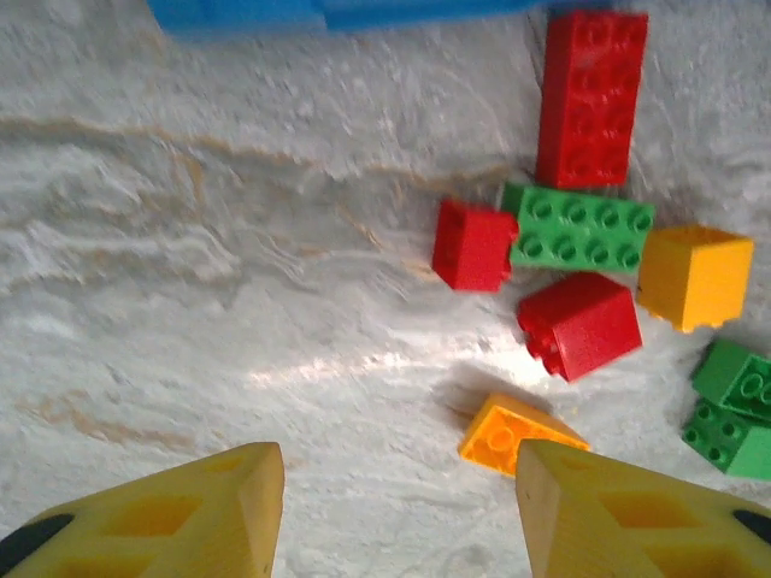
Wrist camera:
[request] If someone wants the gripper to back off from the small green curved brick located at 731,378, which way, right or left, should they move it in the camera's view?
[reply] Left
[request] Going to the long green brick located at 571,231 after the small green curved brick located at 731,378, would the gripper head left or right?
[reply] Left
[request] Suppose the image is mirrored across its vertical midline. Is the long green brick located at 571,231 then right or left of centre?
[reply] Left
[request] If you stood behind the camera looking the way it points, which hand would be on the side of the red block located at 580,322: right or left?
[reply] Right
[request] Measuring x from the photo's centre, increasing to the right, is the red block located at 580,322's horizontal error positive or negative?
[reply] Positive
